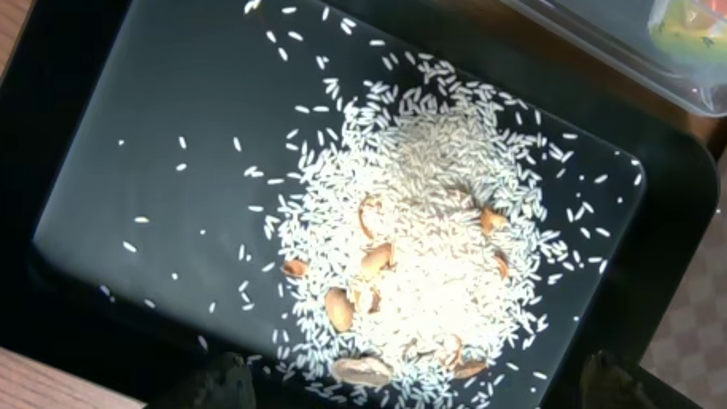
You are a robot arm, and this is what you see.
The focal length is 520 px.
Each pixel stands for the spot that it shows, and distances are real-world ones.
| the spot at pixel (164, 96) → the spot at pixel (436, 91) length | 12.0 centimeters |
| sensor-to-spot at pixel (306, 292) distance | 24.2 centimeters |
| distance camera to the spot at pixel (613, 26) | 21.7 centimeters |
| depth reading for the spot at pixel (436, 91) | 23.2 centimeters |
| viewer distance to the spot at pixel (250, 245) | 24.1 centimeters |
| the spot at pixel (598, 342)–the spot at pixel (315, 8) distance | 20.1 centimeters |
